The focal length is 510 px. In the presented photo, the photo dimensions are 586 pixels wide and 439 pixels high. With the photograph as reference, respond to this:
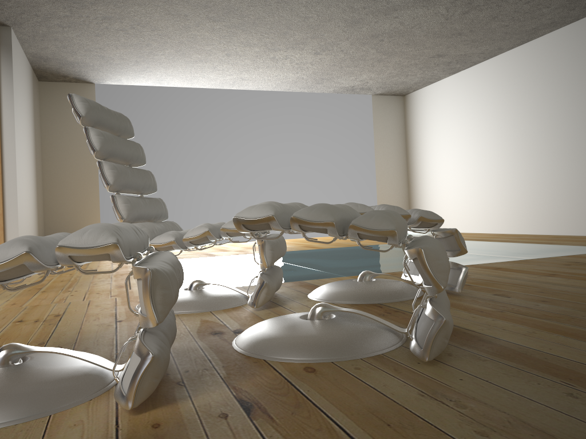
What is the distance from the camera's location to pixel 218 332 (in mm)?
1749

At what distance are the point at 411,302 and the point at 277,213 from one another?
40.1 inches

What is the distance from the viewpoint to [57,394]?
43.7 inches

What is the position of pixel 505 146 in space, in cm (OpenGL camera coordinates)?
(288, 78, -688)

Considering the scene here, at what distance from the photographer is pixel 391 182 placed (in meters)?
9.02

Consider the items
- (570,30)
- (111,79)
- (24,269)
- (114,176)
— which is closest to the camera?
(24,269)

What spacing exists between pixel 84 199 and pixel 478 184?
18.7 ft

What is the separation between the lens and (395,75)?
771 centimetres

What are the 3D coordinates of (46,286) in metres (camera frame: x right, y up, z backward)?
(-1.64, -0.54, -3.37)

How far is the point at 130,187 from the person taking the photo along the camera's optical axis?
2370 millimetres

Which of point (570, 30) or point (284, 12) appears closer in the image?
point (284, 12)

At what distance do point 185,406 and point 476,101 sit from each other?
23.6 feet

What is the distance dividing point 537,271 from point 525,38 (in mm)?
4398

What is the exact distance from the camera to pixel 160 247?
216 centimetres

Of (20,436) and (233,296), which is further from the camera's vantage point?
(233,296)

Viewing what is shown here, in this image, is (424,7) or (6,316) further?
(424,7)

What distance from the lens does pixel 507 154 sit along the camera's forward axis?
686cm

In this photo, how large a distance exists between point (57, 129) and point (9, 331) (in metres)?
5.95

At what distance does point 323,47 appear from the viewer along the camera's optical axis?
247 inches

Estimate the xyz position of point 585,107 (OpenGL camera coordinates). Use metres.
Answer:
(3.29, 1.10, -5.72)

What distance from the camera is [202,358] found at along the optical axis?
1.44m

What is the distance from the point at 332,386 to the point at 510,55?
6687 mm

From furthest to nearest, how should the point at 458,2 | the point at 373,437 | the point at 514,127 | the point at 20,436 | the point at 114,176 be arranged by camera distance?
the point at 514,127 → the point at 458,2 → the point at 114,176 → the point at 20,436 → the point at 373,437
